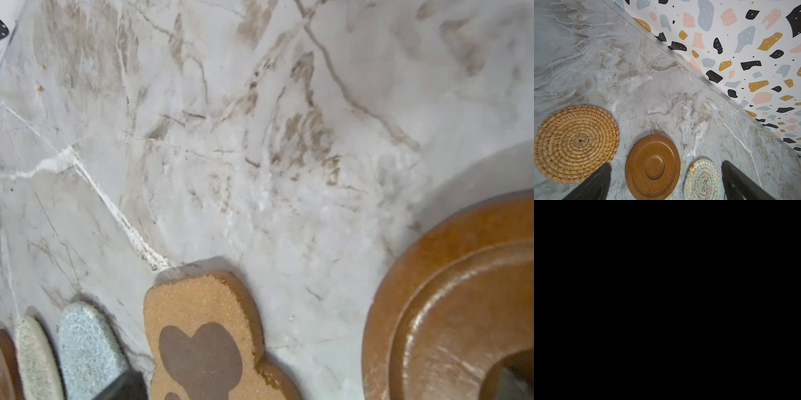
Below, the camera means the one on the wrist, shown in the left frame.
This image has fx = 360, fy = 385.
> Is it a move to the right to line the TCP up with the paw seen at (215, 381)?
No.
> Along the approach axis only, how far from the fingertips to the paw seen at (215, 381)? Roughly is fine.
5 centimeters.
